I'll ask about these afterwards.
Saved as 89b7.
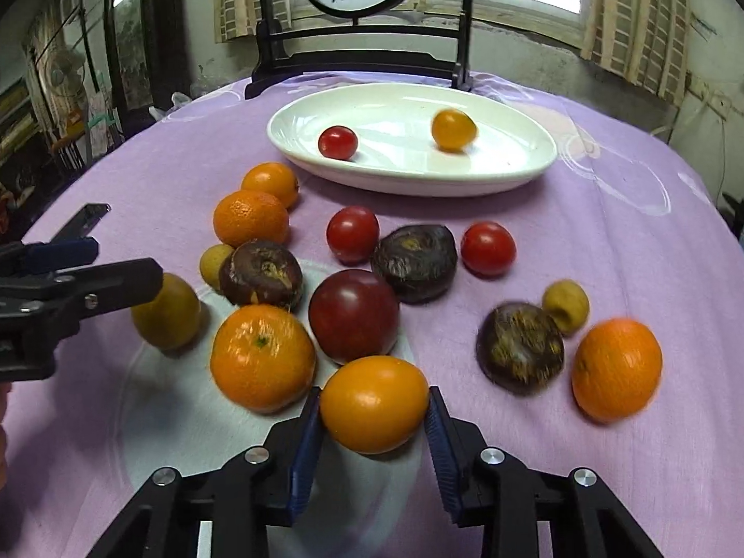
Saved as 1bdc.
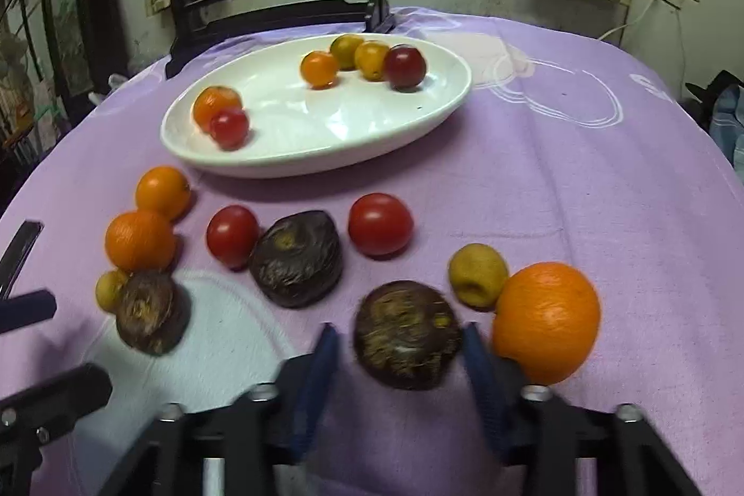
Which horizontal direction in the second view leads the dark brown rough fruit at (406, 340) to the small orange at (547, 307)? Right
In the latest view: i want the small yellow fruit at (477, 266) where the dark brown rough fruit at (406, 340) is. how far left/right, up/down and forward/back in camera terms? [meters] Left: 0.029 meters / down: 0.024 meters / back: 0.020 meters
